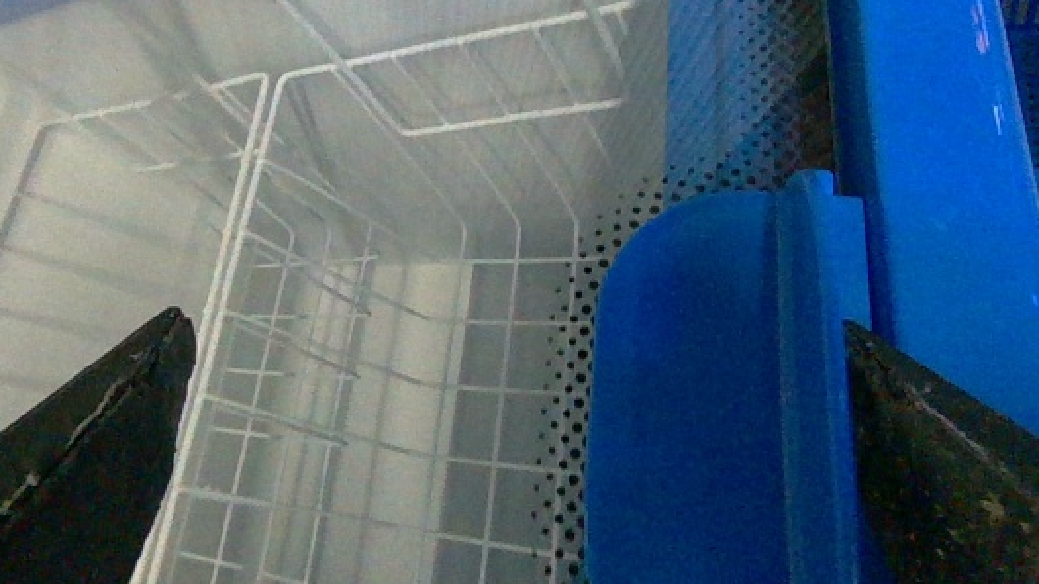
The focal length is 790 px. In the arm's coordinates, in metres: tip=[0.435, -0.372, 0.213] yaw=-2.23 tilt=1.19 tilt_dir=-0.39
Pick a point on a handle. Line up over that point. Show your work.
Handle: pixel (708, 422)
Where the gripper would land: (587, 397)
Error right in the picture ≈ 0.018 m
Error up in the picture ≈ -0.007 m
Picture right, in the arm's axes = (cos(yaw), sin(yaw)) = (cos(-2.23), sin(-2.23)) = (-0.612, -0.790)
Picture up, in the arm's axes = (-sin(yaw), cos(yaw)) = (0.790, -0.612)
Move = error right × picture right + error up × picture up = 0.018 × (-0.612, -0.790) + (-0.007) × (0.790, -0.612) = (-0.017, -0.010) m
Target = tip + move = (0.435, -0.372) + (-0.017, -0.010) = (0.418, -0.382) m
Distance to move = √((-0.017)² + (-0.010)²) = 0.01972 m
Already lined up (within 0.02 m)? 0.01972 < 0.02, so yes
